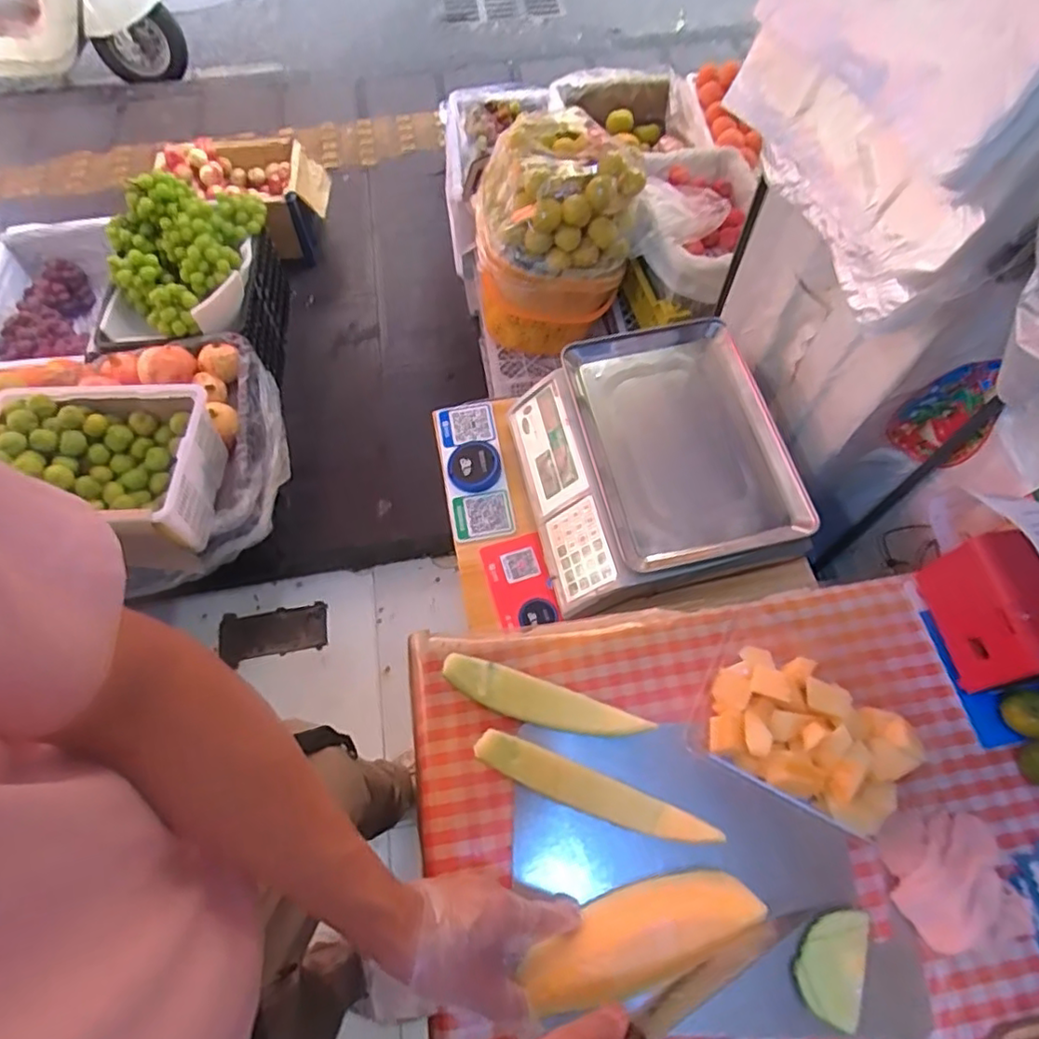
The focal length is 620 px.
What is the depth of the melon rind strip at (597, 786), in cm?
54.9
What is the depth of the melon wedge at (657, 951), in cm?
49.1
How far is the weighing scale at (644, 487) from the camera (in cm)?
81.9
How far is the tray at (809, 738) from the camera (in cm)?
56.8
